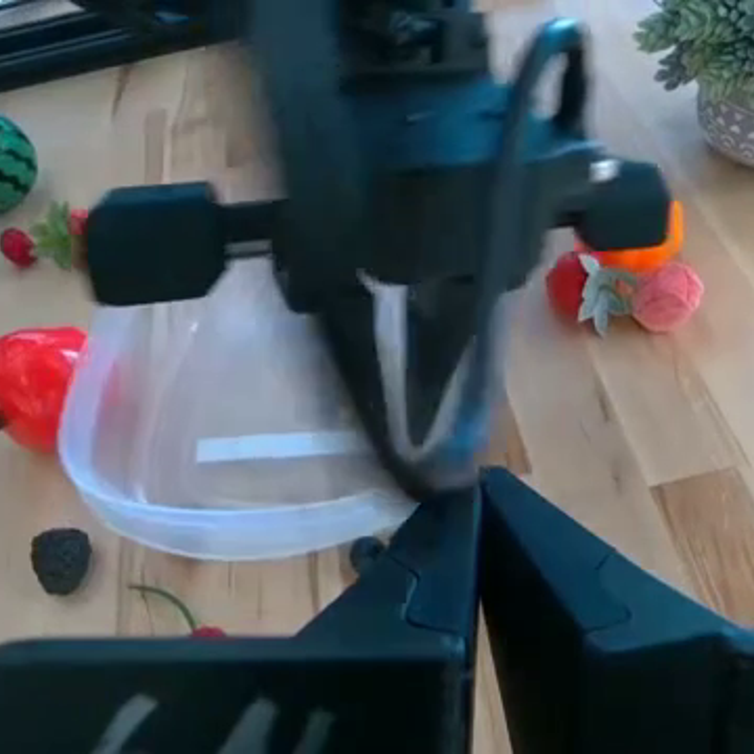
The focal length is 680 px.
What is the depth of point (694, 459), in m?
0.289
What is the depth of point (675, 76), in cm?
37.3
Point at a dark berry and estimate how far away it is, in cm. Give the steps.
Pixel: (59, 547)
Edge pixels: (61, 528), (61, 593)
Size in pixels = 593 − 528 = 65 px
Physical size ≈ 2.7 cm
Distance = focal length × physical size ÷ size in pixels = 680 × 2.7 ÷ 65 = 28.2 cm
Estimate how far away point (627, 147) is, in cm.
42.5
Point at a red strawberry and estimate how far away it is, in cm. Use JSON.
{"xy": [17, 244], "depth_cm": 42.1}
